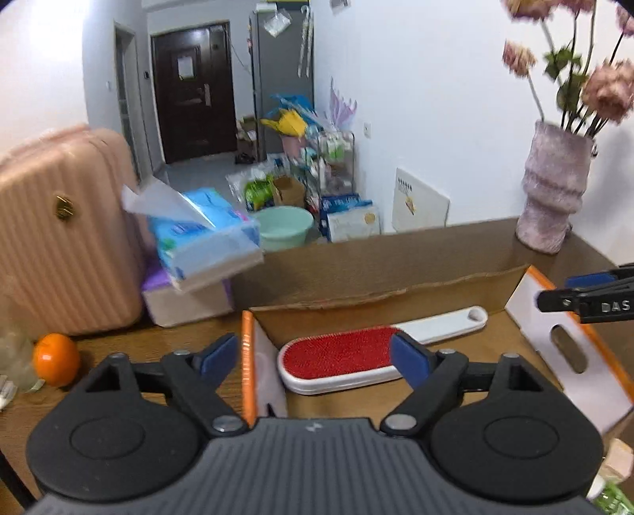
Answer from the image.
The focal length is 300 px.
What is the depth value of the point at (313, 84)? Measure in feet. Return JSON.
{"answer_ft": 7.8}
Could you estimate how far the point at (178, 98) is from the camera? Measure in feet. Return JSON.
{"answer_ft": 11.3}
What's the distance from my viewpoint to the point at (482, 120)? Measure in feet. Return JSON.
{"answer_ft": 2.5}
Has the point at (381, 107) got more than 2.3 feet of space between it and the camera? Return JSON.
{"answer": true}
